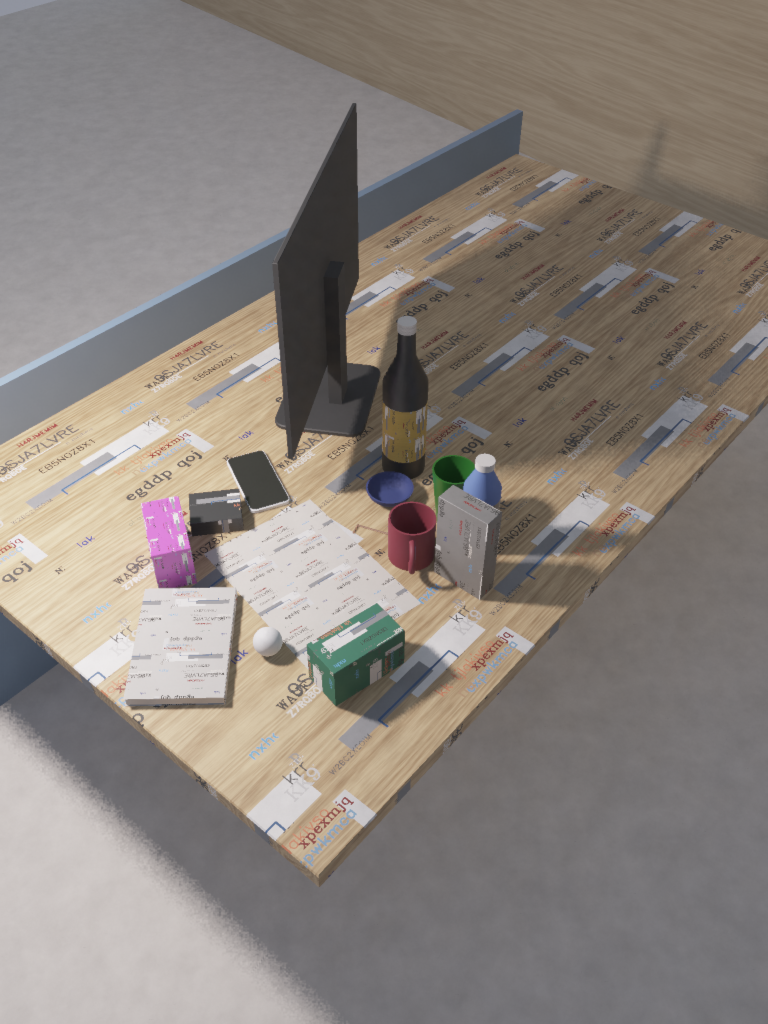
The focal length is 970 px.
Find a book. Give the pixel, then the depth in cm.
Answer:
(182, 647), 141.9 cm

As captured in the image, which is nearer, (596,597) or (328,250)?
(328,250)

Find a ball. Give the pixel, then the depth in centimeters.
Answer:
[267,641], 140.1 centimeters

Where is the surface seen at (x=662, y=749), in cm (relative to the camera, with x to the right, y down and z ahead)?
(57.8, 49.3, 202.1)

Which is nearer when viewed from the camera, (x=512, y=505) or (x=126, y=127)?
(x=512, y=505)

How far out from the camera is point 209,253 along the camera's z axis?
11.420ft

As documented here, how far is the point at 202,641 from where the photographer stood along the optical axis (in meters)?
1.427

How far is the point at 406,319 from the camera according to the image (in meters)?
1.530

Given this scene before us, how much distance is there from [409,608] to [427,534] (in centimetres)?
11.7

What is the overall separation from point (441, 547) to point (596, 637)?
866mm

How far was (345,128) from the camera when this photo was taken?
169.9cm

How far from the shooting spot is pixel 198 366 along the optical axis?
6.395ft

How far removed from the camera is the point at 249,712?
4.457ft

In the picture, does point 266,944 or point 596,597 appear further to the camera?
point 596,597

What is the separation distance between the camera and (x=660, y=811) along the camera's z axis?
1920 millimetres

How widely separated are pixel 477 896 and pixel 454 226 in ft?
4.980

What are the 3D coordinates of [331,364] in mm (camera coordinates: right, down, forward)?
(-96, -270, 1786)

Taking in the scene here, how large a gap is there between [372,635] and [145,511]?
17.07 inches

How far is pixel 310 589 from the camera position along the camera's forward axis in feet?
4.997
